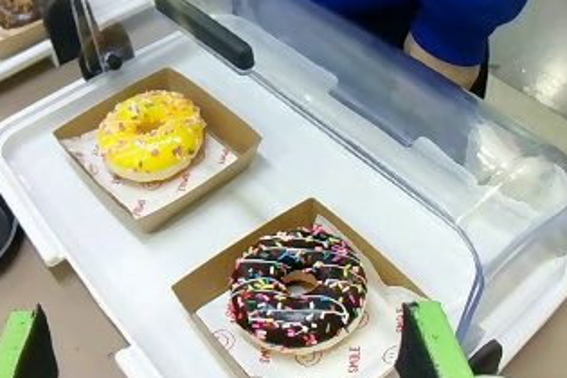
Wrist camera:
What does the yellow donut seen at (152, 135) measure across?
Maybe 9.1 centimetres.
